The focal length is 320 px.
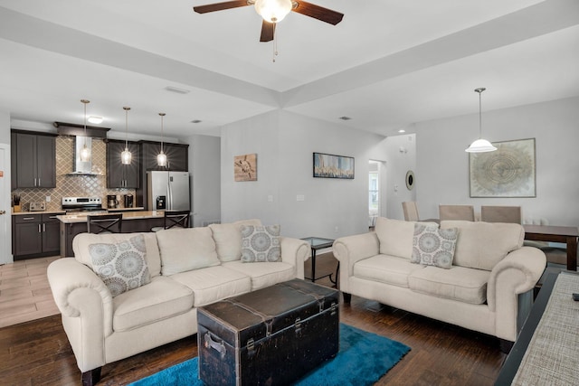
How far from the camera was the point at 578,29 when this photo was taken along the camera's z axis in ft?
8.97

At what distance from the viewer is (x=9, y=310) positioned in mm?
3262

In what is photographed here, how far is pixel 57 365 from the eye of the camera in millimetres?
2246

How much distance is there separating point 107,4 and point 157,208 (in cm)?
505

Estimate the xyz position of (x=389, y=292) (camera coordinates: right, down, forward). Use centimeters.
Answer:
(96, 95, 305)

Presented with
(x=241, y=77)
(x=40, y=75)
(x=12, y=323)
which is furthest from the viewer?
(x=241, y=77)

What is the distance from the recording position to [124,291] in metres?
2.47

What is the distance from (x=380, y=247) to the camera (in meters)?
3.69

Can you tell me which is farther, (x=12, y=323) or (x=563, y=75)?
(x=563, y=75)

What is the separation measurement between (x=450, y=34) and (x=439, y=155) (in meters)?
3.12

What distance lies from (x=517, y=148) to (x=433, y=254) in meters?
3.35

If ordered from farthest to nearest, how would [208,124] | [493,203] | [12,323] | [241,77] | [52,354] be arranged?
[208,124] > [493,203] > [241,77] > [12,323] > [52,354]

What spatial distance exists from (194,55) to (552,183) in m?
5.47

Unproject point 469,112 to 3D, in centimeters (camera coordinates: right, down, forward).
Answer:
(312, -140, 553)

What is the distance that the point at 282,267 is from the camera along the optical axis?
329 centimetres

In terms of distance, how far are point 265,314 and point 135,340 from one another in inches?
40.2

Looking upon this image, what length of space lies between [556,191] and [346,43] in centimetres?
399

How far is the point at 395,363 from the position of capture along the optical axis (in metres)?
2.25

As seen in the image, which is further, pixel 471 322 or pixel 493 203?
pixel 493 203

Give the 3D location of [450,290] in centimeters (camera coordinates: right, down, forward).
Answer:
(134, 81, 263)

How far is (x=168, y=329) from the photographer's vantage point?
2385 millimetres

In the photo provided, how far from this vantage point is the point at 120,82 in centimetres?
392

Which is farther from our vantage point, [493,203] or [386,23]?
[493,203]
